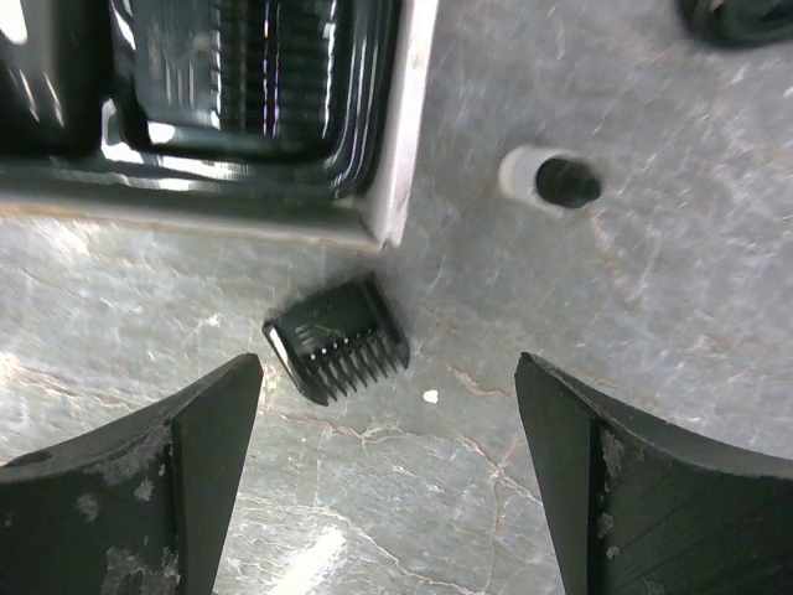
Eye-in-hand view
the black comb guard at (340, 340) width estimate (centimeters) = 4.8
